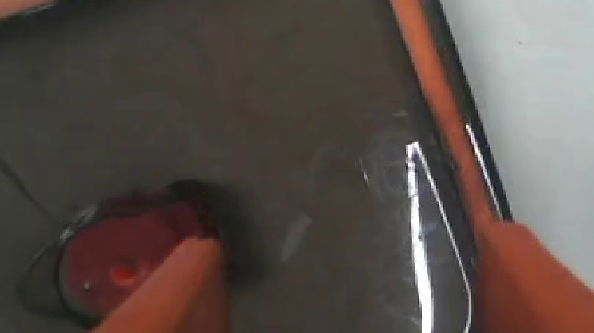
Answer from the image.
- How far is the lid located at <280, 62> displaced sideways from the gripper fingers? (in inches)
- Left 0.7in.
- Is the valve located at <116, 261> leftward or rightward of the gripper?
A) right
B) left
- B) left
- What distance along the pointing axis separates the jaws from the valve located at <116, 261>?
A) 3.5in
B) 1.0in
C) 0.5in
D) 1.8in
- D) 1.8in
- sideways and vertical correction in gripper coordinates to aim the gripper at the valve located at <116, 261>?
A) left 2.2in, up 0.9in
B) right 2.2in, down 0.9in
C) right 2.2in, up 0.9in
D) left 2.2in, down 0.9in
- D) left 2.2in, down 0.9in
